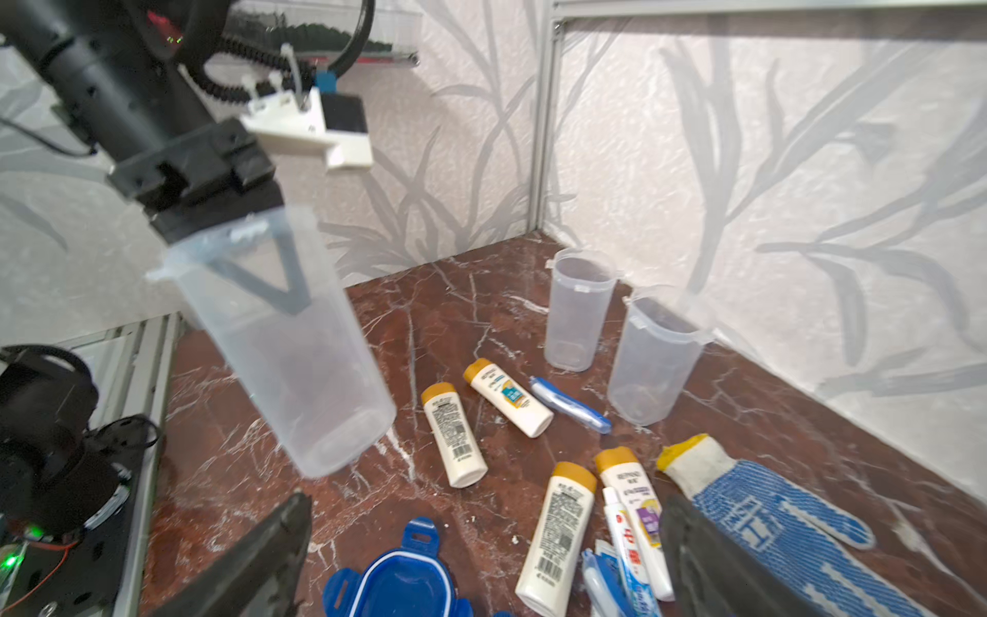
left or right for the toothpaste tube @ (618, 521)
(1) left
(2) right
(2)
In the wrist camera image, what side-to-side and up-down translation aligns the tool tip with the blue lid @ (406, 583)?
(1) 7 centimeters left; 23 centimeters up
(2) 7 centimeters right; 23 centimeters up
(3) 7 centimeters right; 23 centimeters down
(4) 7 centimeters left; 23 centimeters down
(4)
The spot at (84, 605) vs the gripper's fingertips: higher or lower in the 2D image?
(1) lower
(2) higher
(1)
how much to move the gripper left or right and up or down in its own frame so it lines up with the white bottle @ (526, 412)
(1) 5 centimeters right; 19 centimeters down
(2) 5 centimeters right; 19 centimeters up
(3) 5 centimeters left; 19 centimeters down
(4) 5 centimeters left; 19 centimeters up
(1)
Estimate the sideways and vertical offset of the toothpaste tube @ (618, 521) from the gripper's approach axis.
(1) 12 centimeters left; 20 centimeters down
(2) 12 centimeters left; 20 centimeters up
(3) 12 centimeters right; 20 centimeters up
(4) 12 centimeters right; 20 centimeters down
(4)
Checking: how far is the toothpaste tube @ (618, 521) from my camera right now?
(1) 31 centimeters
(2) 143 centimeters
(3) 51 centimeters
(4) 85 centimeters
(1)
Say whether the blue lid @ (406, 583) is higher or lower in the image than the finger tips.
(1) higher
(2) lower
(2)
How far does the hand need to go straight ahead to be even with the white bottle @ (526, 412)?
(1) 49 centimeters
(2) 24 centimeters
(2)
